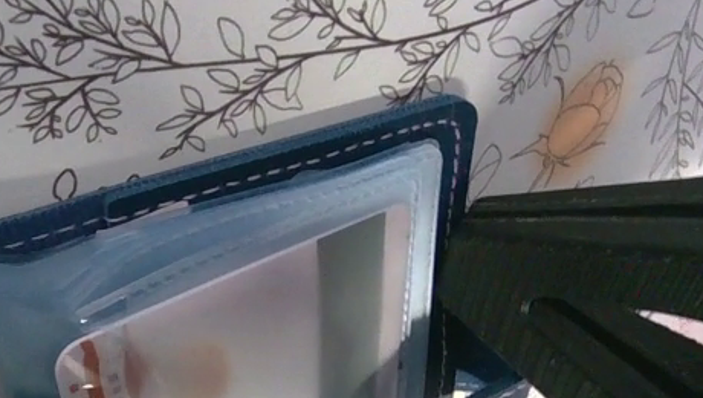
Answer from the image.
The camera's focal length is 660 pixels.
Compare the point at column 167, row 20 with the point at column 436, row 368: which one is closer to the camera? the point at column 167, row 20
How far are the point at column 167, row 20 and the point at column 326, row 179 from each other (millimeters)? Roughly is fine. around 29 mm
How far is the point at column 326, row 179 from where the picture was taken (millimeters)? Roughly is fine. around 90 mm
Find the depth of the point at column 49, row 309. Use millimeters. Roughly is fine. around 65 mm
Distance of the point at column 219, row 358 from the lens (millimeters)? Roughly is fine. around 79 mm
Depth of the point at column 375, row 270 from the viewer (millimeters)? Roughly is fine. around 96 mm
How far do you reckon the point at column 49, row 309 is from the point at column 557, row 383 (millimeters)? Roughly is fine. around 79 mm
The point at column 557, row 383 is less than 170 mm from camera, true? yes
